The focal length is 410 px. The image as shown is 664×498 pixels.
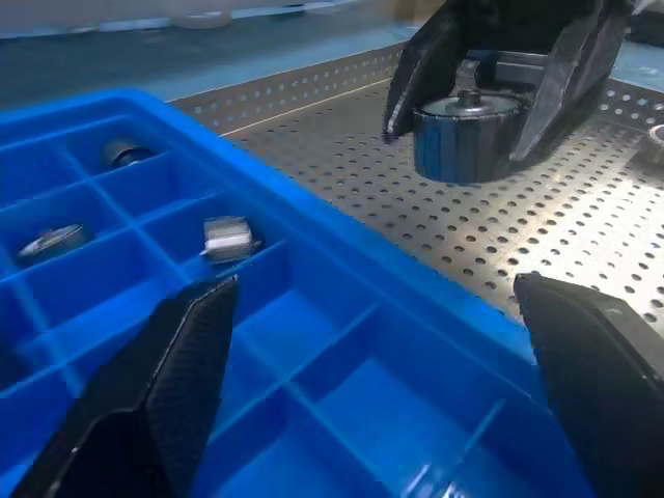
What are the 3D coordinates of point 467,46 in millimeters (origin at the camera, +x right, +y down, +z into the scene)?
(53, -81, 158)

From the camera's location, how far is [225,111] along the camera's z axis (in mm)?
352

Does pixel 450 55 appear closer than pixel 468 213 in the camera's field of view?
Yes

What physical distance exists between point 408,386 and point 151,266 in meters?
0.129

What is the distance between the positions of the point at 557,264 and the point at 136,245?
0.798ft

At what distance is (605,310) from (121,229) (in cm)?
18.8

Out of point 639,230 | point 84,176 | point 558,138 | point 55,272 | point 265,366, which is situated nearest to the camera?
point 558,138

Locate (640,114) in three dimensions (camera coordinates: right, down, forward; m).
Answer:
(0.315, -0.142, 0.409)

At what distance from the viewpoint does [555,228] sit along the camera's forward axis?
0.918 ft

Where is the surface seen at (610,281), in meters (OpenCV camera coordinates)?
(0.168, 0.018, 0.242)

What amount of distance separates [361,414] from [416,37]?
5.58 inches

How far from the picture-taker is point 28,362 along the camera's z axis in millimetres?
159

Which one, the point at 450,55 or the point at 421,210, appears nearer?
the point at 450,55

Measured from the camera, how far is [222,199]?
214 millimetres

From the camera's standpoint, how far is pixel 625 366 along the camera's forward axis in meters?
0.066

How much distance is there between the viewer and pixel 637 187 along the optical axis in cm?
33.1

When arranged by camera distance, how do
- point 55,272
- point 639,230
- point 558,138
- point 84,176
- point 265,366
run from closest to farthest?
point 558,138, point 265,366, point 55,272, point 84,176, point 639,230

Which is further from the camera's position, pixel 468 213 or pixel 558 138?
pixel 468 213

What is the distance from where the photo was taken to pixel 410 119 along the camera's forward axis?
0.130m

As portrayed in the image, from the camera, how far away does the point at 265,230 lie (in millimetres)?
200

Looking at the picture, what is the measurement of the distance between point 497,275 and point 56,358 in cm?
22.1

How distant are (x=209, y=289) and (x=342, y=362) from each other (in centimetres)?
8.7

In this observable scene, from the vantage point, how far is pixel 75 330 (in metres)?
0.182
